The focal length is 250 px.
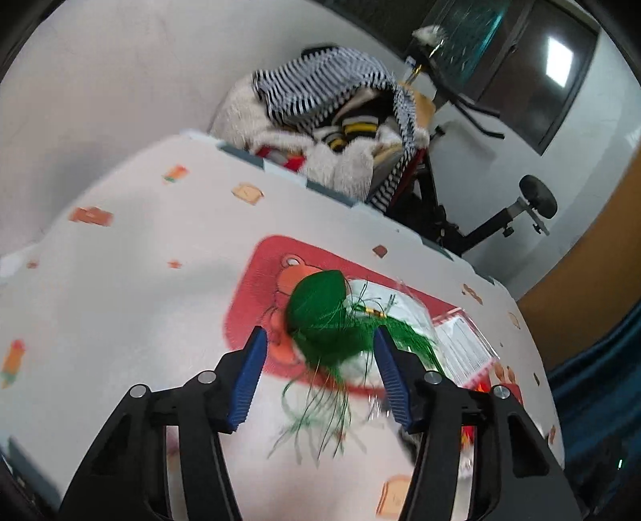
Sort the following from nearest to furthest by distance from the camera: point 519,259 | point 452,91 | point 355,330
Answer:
point 355,330, point 452,91, point 519,259

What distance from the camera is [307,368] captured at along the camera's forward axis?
20.6 cm

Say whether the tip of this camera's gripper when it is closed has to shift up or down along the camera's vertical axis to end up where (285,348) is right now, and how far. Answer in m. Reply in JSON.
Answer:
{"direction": "down", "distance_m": 0.038}

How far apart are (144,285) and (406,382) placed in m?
0.221

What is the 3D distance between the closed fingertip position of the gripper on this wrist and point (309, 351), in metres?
0.089

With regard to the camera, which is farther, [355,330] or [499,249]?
[499,249]

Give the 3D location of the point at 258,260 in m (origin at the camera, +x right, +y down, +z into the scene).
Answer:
(-0.066, -0.007, 0.267)

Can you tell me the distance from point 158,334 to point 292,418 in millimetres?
129

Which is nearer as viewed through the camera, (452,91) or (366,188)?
(366,188)

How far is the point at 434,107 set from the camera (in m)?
0.752

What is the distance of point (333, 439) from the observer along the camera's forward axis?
168mm

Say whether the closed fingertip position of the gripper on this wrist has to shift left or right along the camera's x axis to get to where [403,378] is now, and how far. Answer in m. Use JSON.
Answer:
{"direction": "right", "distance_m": 0.028}

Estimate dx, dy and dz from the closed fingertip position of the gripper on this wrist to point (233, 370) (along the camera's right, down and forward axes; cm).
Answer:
(-2.9, 0.1, -5.5)

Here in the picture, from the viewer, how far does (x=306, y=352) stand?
0.698 ft

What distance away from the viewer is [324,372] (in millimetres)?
210

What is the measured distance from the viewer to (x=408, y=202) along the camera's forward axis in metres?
1.079

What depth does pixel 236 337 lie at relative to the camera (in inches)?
7.80

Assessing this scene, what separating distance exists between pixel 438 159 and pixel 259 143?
100.7 centimetres

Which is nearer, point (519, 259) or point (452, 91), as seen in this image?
point (452, 91)

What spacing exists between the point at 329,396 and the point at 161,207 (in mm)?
278

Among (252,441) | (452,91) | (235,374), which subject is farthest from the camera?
(452,91)

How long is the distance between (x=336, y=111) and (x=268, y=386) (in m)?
0.700

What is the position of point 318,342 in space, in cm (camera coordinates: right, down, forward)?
(0.0, 6.4, 19.9)

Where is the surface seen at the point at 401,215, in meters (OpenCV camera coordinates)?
(0.401, -0.245, 1.129)

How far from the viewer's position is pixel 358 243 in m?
0.374

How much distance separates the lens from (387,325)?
19.4 centimetres

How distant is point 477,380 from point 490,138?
4.080 feet
